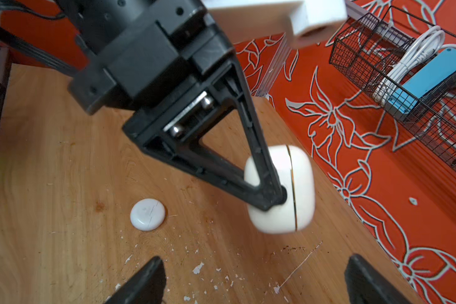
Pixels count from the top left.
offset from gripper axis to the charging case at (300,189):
2.9 centimetres to the right, 0.6 centimetres up
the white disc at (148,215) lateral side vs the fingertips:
left
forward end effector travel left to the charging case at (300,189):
4.3 centimetres
